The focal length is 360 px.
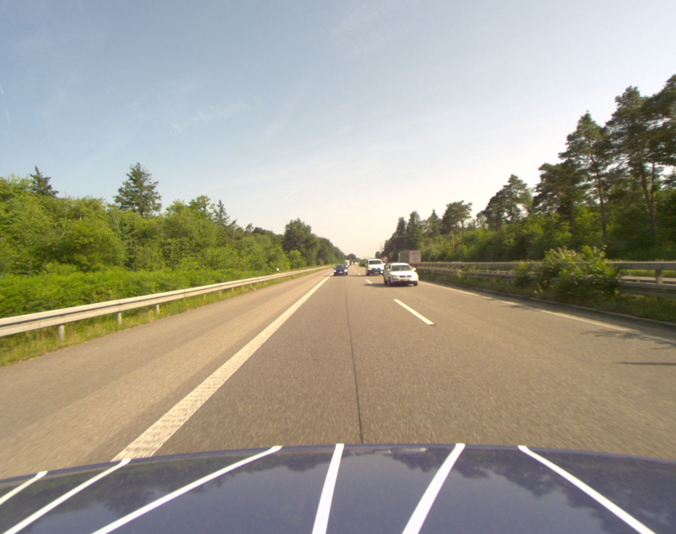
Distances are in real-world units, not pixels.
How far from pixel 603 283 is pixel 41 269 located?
3893cm

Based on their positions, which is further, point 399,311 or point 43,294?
point 399,311

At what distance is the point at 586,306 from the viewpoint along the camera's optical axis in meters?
10.1

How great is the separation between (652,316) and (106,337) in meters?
12.7

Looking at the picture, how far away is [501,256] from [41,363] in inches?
3002

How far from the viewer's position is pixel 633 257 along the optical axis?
39.2 meters

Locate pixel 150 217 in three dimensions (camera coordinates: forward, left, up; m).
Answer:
(74.68, 39.10, 10.40)

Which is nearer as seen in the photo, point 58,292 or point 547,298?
point 58,292

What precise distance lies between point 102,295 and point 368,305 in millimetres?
8745

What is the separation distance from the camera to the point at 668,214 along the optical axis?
47.5 m

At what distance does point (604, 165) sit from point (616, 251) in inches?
534

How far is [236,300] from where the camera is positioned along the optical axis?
1763cm

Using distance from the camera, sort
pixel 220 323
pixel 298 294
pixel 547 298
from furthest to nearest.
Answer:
pixel 298 294 > pixel 547 298 > pixel 220 323

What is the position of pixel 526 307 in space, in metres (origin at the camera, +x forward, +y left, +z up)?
(11.97, -6.36, -1.37)

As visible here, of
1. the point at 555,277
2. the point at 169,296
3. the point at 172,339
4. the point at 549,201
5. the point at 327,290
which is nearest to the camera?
the point at 172,339

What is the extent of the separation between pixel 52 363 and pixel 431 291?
15.6 meters

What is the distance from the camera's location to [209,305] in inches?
583

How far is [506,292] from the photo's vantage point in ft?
48.0

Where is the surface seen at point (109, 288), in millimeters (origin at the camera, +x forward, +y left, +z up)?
(10955, 7003, -672)

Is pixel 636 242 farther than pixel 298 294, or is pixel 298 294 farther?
pixel 636 242

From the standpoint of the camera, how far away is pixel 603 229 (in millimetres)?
57243

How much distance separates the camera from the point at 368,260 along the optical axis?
4546cm

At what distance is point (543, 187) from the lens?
5569cm
